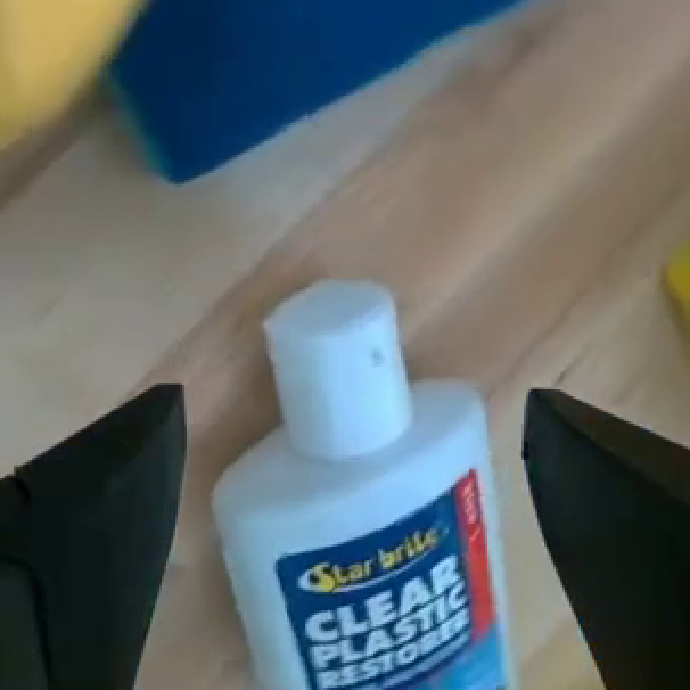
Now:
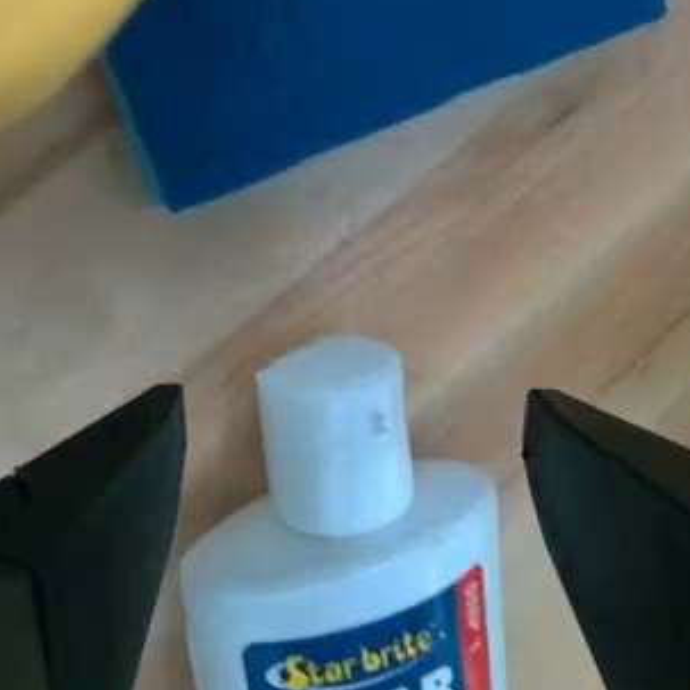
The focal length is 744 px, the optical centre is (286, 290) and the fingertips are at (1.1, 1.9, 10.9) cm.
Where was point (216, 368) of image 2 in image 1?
[227, 316]
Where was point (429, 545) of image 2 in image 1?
[428, 456]
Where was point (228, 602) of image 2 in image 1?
[257, 522]
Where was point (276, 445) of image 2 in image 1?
[286, 384]
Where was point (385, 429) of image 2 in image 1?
[383, 361]
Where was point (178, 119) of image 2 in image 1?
[175, 100]
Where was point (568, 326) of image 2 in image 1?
[539, 246]
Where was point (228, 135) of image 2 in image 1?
[222, 110]
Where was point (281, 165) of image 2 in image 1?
[275, 128]
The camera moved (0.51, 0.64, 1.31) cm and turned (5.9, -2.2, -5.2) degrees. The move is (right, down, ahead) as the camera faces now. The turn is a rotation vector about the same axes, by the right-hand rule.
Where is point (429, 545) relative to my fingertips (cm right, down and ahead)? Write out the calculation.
In image 1: (428, 456)
Lens distortion: small, but the parallax is too slight for a reliable depth
Depth ≈ 13.5 cm
Right of the camera = (x − centre x) × depth ÷ focal length = (429 − 286) × 13.5 ÷ 744 = 2.6 cm
Down from the camera = (y − centre y) × depth ÷ focal length = (545 − 290) × 13.5 ÷ 744 = 4.6 cm
Offset = (right, down, depth) − fingertips = (2.6, 4.6, 13.5) − (1.1, 1.9, 10.9) = (1.5, 2.7, 2.6) cm
Between the fingers? no
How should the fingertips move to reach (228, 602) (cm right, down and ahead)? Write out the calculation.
In image 1: (257, 522)
Lens distortion: small
Corrected for the turn = (257, 522) rotated by (-5.9, 2.2, 5.2) degrees = (260, 606)
Shift in x = 260 − 228 = 32 px
Pixels from centre = 260 − 286 = -26 px
Depth = (focal length × move right − pixels from centre × move ahead) ÷ shift = (744 × 0.51 − (-26) × 1.31) ÷ 32 = (379.44 − (-34.06)) ÷ 32 = 413.5 ÷ 32 = 12.9 cm
Right of the camera = (x − centre x) × depth ÷ focal length = (228 − 286) × 12.9 ÷ 744 = -1.0 cm
Down from the camera = (y − centre y) × depth ÷ focal length = (602 − 290) × 12.9 ÷ 744 = 5.4 cm
Offset = (right, down, depth) − fingertips = (-1.0, 5.4, 12.9) − (1.1, 1.9, 10.9) = (-2.1, 3.5, 2.0) cm
Between the fingers? no
